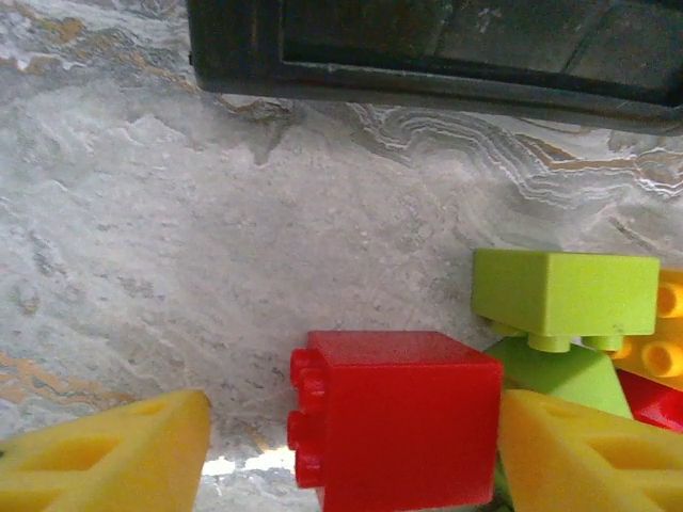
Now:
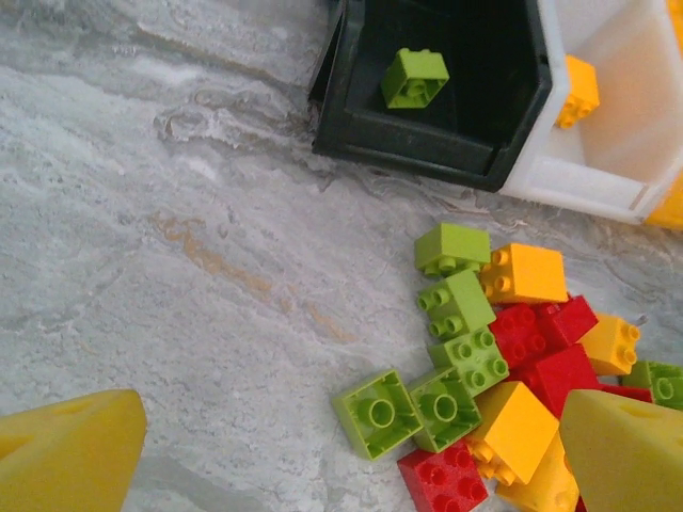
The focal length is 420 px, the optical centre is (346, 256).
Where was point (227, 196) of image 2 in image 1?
[24, 209]
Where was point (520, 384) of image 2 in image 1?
out of view
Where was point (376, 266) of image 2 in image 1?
[388, 319]
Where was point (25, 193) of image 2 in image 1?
out of view
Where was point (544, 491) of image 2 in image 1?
out of view
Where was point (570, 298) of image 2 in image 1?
out of view
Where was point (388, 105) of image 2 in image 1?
out of view
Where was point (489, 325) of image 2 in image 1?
hidden
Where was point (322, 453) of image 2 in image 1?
out of view
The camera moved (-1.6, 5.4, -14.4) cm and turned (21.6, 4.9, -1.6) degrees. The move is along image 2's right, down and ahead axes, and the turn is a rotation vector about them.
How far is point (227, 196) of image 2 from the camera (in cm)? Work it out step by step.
Same point in image 1: (24, 209)
Lens distortion: small
With the camera's turn undone = (24, 209) rotated by (-21.6, -4.9, 1.6) degrees = (-48, 362)
Parallax in x = -48 − 227 = -275 px
Pixels from centre = -48 − 346 = -394 px
Depth = (focal length × move right − pixels from centre × move ahead) ÷ parallax = (420 × (-1.6) − (-394) × (-14.4)) ÷ (-275) = (-672 − 5673.6) ÷ (-275) = -6345.6 ÷ (-275) = 23.1 cm
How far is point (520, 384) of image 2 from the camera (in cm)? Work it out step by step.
Same point in image 1: out of view, so can't triangulate
Depth ≈ 21.8 cm
